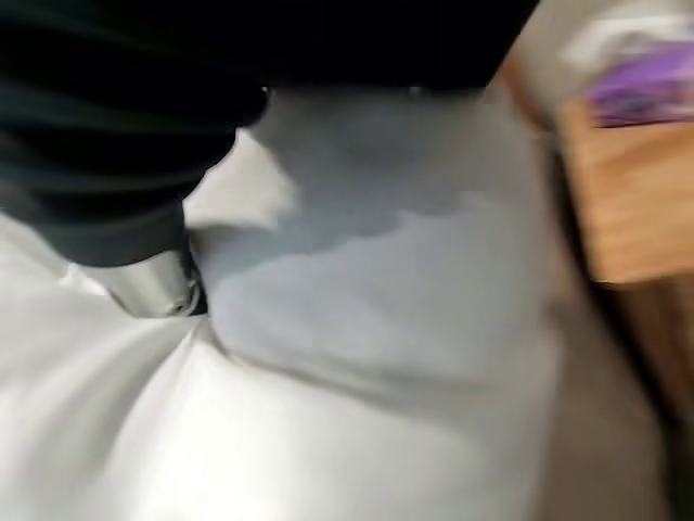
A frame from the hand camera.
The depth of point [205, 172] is 9 cm.
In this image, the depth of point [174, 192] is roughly 8 cm.
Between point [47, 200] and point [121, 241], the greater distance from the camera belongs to point [121, 241].
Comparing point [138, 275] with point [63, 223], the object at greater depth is point [138, 275].
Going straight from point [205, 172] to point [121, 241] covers 3 cm.
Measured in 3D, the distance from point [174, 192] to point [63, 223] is 3 cm.
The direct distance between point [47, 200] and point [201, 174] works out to 3 cm.
